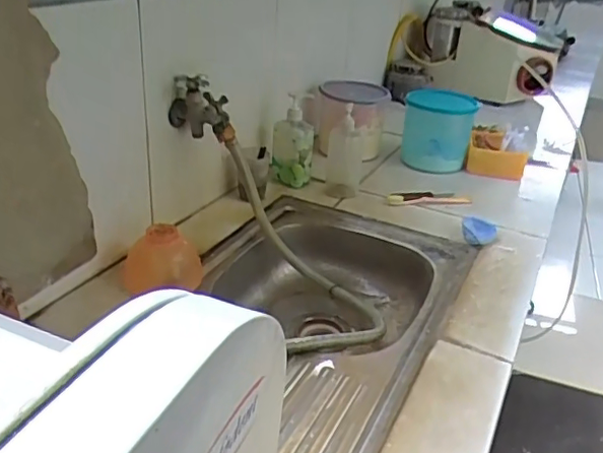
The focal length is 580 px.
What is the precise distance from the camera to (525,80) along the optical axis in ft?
5.845

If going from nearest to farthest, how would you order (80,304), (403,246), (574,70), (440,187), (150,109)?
(80,304) → (150,109) → (403,246) → (440,187) → (574,70)

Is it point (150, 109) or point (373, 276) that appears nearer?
point (150, 109)

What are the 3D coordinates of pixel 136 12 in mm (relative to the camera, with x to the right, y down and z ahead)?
(-245, -318, 870)

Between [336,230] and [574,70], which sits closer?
[336,230]

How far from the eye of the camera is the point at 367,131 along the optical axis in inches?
55.17

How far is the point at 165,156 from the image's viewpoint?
1051 mm

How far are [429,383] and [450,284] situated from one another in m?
0.234

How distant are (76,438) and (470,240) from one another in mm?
938

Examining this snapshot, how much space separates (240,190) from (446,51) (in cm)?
94.1

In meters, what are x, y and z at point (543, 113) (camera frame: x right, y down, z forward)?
(0.784, -0.366, 1.892)

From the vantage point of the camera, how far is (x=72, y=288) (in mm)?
865

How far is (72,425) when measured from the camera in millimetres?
193

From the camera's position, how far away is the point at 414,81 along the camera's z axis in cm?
174.7

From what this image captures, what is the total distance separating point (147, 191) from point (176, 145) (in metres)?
0.117

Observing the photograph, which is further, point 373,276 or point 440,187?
point 440,187

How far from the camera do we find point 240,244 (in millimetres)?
1035

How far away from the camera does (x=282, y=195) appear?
47.94 inches

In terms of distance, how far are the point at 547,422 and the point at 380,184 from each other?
3.374 feet

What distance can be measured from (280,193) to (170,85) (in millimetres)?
367

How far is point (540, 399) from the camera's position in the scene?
6.139 ft

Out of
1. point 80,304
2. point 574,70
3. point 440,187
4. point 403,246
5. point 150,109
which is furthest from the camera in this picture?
point 574,70

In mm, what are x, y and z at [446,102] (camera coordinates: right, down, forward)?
(330, -283, 1332)
